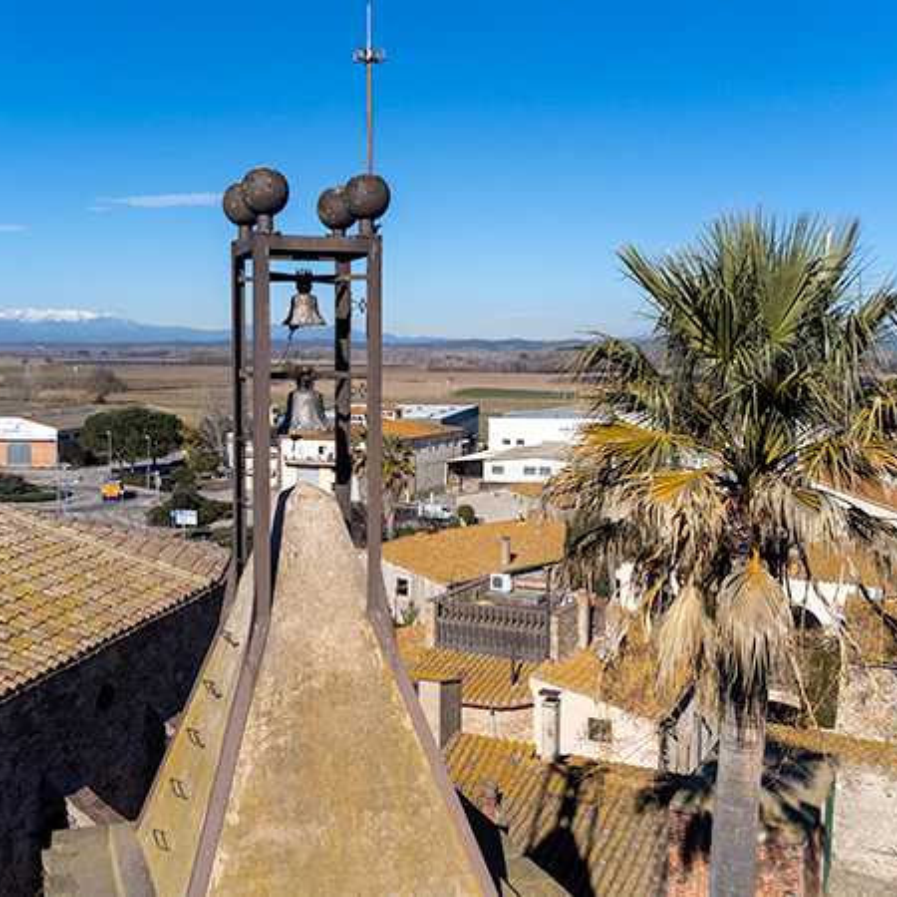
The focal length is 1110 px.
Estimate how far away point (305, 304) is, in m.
6.691
